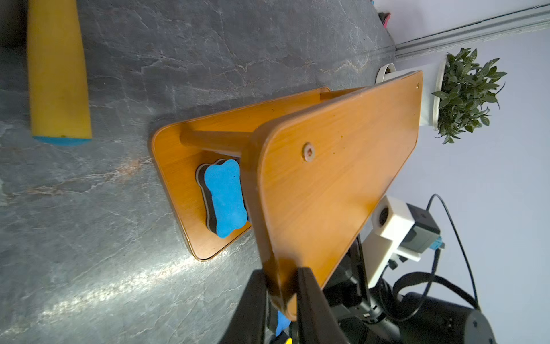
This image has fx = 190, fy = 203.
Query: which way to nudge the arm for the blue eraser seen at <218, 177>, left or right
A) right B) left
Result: B)
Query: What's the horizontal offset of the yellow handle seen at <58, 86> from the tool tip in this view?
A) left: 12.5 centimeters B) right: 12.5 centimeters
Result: A)
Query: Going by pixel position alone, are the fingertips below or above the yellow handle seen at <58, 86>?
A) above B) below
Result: B)
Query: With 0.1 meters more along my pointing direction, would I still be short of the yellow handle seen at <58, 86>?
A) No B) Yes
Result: A)
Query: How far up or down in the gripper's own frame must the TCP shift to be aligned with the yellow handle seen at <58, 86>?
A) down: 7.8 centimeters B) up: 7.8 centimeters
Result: B)
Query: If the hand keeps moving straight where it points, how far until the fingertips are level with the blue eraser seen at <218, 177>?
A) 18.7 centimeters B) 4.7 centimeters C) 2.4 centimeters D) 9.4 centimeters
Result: D)
